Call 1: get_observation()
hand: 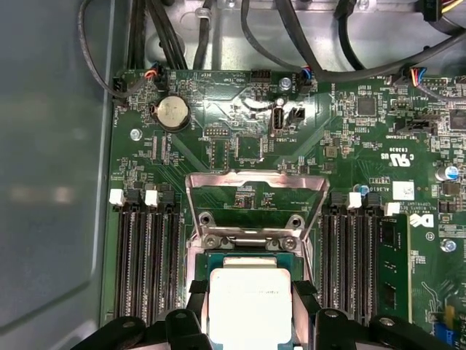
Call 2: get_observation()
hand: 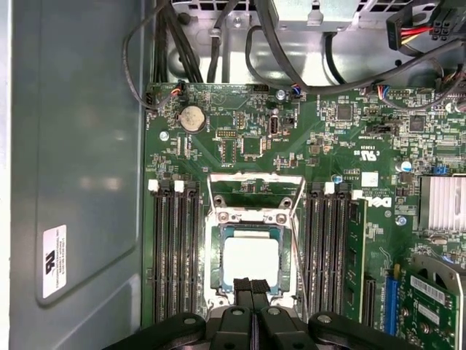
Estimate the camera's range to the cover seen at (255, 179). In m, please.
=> 0.235 m
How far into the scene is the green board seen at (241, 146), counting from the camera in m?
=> 0.236 m
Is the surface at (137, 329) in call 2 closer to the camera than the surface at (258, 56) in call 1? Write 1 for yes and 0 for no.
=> 0
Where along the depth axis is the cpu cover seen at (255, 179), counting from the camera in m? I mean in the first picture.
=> 0.177 m
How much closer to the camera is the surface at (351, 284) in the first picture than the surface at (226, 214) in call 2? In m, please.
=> 0.060 m
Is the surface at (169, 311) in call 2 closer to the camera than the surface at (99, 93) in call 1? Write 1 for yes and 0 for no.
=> 0
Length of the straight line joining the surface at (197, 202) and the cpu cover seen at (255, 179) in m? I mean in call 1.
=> 0.039 m
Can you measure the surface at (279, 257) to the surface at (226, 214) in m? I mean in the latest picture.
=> 0.055 m
